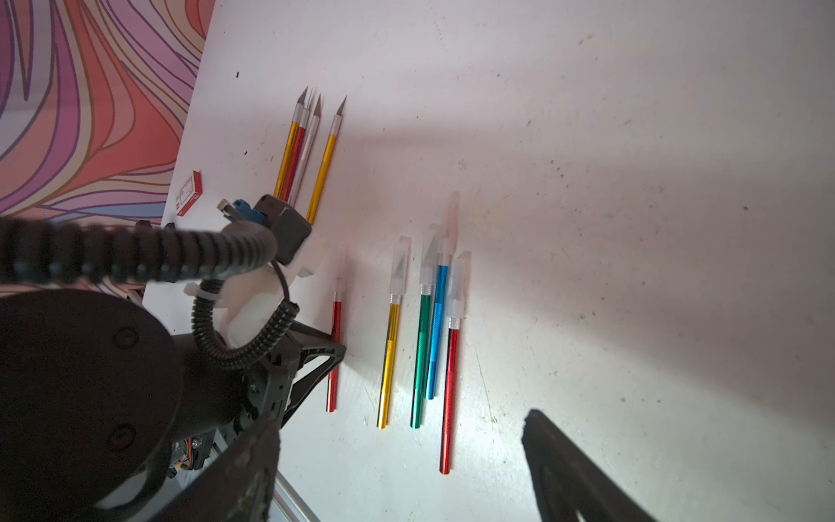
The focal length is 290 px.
**Question:** Is my end effector aligned on the translucent protective cap at pixel (x=401, y=251) inside 3.2 cm? Answer yes or no.
**Answer:** Yes.

**Question:** Work out how far the translucent protective cap at pixel (x=401, y=251) is from the camera's viewpoint. (Unit: centimeters) Number only.
**Answer:** 25.0

